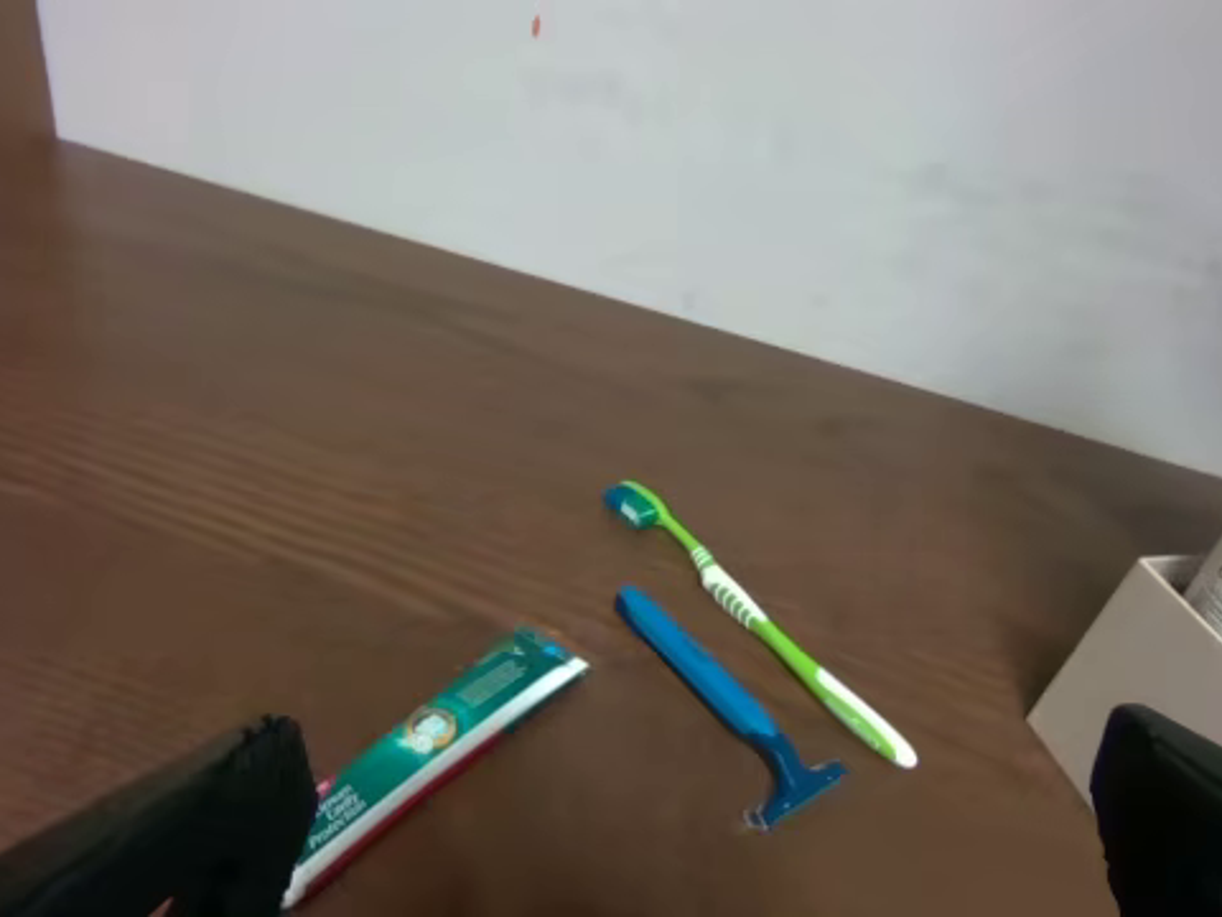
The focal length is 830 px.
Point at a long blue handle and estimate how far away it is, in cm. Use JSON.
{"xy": [737, 709], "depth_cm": 30.0}
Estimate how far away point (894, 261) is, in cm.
57.3
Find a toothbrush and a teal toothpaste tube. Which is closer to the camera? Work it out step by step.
Toothbrush: at (635, 505), depth ≈ 39.8 cm
Teal toothpaste tube: at (413, 760), depth ≈ 24.9 cm
Depths: 24.9 < 39.8
Closer to the camera: teal toothpaste tube
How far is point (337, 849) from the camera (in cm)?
22.5
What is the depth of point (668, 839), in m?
0.268
